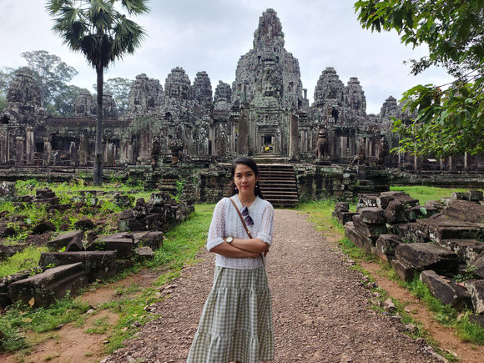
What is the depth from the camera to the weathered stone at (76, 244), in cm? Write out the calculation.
Opposite edges: (65, 247), (84, 247)
Real size parallel to the image plane ≈ 29.2 cm
Size in pixels = 84 - 65 = 19 px
Focal length ≈ 290 px
Distance from the camera = focal length · real size / size in pixels = 290 · 29.2 / 19 = 445.7 cm
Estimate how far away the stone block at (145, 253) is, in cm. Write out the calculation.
Opposite edges: (135, 253), (154, 253)
Real size parallel to the image plane ≈ 34.6 cm
Size in pixels = 154 - 135 = 19 px
Distance from the camera = focal length · real size / size in pixels = 290 · 34.6 / 19 = 528.1 cm
